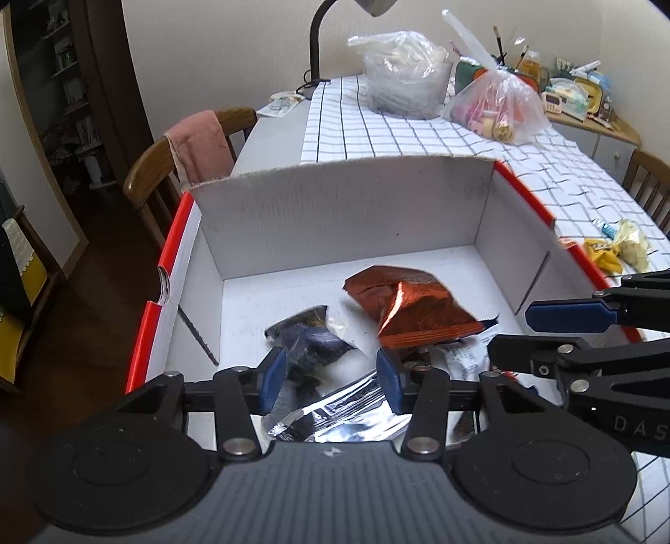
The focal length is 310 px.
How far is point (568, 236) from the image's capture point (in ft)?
1.105

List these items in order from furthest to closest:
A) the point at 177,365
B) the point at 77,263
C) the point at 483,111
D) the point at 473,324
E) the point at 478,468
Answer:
the point at 77,263 → the point at 483,111 → the point at 473,324 → the point at 177,365 → the point at 478,468

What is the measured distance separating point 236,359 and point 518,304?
255 millimetres

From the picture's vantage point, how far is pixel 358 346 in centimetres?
25.2

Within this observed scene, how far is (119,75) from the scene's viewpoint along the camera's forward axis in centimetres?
169.0

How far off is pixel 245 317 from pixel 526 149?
0.628 meters

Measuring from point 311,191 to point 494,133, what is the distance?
50.6 cm

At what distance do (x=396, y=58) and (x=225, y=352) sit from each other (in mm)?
669

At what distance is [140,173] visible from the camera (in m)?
0.511

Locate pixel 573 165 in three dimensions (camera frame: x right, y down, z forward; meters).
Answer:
(0.523, -0.243, 0.492)

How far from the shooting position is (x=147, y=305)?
5.85 inches

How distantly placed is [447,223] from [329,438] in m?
0.230

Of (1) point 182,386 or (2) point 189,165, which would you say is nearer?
(1) point 182,386

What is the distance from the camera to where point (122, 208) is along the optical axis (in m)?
1.879

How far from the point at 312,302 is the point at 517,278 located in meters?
0.191

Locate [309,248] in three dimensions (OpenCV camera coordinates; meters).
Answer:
(-0.021, -0.028, 0.298)

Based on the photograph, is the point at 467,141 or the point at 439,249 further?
the point at 467,141

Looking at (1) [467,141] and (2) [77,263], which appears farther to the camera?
(2) [77,263]

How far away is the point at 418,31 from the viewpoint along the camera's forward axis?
0.761m

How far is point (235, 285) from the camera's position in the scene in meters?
0.302

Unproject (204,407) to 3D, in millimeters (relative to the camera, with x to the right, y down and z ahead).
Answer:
(-41, 42, 89)

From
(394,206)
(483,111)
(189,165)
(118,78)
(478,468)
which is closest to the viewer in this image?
(478,468)

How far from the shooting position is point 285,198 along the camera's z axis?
25.7 centimetres
